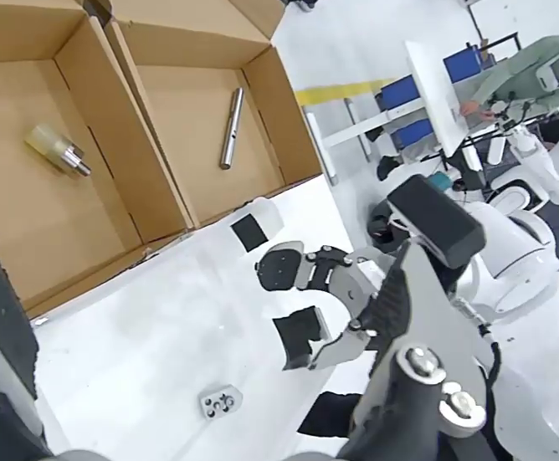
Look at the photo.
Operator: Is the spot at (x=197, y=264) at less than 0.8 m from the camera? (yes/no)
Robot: Yes
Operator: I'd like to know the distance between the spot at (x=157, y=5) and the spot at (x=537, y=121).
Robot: Approximately 2.570 m.
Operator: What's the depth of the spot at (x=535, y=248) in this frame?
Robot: Roughly 0.421 m from the viewpoint.
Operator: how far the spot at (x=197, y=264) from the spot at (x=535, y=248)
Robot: Around 0.328 m.
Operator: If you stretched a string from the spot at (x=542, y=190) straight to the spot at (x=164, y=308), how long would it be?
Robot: About 2.290 m, straight-line.
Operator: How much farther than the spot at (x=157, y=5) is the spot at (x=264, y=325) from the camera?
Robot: I'd say 0.109 m.
